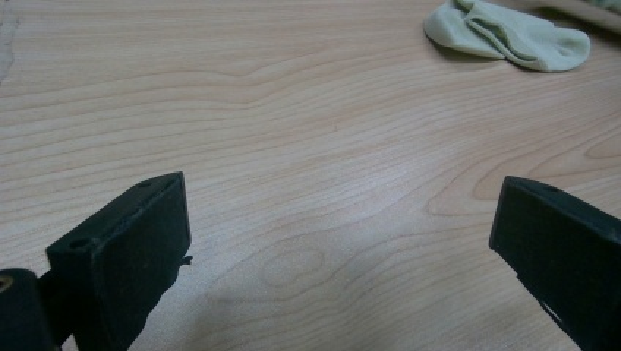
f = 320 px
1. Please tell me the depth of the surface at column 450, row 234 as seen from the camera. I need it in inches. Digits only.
5.4
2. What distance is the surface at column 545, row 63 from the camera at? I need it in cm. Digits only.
23.5
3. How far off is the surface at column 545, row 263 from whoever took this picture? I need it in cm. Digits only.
7.5
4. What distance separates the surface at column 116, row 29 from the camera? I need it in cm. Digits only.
20.3
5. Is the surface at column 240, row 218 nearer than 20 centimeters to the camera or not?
yes
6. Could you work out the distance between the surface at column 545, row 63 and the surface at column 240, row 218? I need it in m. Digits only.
0.250
